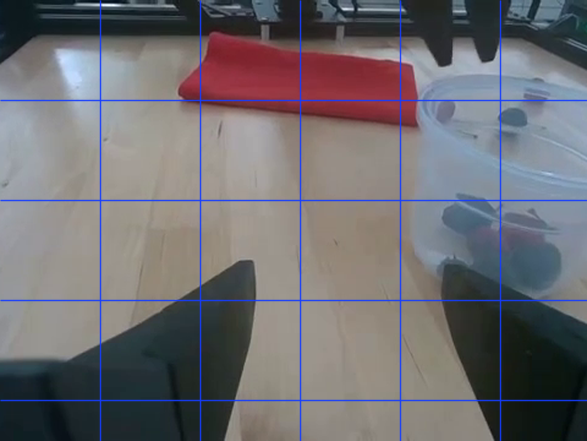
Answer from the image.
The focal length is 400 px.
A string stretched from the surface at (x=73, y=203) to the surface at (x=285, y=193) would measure 13.7 centimeters.
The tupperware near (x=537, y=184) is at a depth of 14.6 centimeters.
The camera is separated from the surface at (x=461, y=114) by 21.7 centimeters.
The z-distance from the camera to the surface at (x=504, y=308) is 7.4 centimeters.
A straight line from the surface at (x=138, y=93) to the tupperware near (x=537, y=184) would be 37.5 centimeters long.
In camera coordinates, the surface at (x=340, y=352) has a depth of 18.0 centimeters.
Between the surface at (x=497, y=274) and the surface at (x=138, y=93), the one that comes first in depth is the surface at (x=497, y=274).
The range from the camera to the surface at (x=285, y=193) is 27.4 centimeters.
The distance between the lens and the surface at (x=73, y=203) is 26.3 centimeters.
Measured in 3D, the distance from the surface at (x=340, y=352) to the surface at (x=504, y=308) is 11.6 centimeters.
